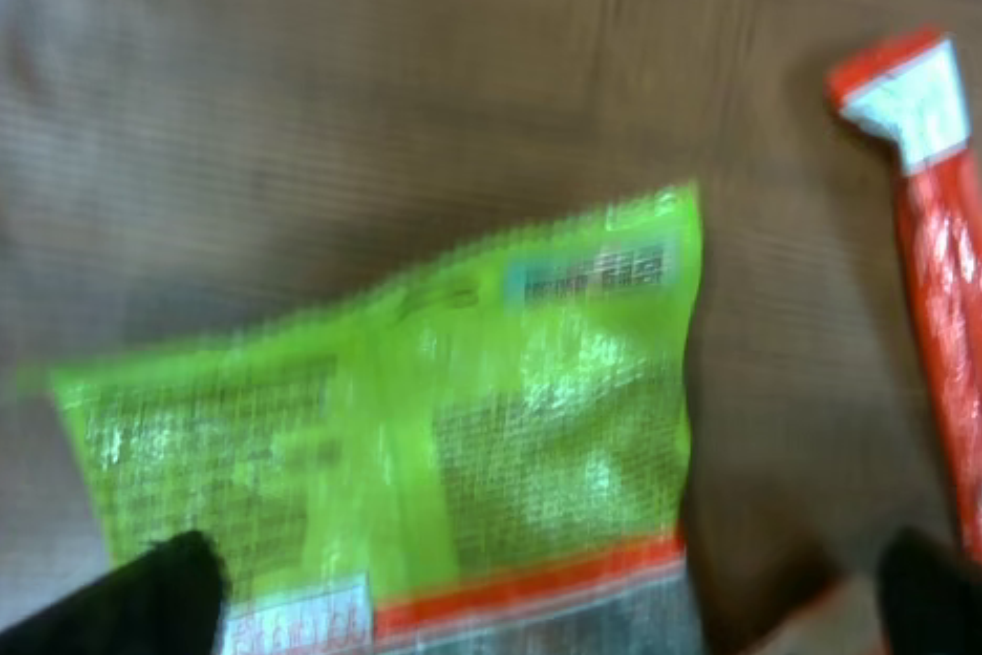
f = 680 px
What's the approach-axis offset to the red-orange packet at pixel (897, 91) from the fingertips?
The red-orange packet at pixel (897, 91) is 116 mm ahead.
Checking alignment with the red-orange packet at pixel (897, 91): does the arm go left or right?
I'm going with right.
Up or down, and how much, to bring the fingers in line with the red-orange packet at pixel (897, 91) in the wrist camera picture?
Moving 50 mm up aligns it.
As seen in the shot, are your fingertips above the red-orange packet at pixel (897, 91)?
No.
